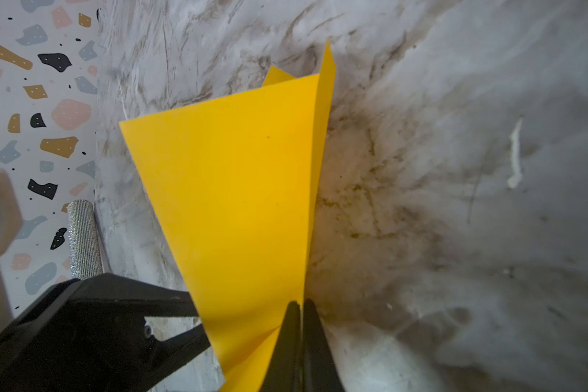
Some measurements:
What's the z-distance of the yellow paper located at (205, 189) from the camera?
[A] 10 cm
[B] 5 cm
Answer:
[A]
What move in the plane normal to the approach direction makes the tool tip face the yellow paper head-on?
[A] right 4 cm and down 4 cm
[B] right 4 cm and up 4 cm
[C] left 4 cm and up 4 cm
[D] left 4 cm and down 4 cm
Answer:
[C]
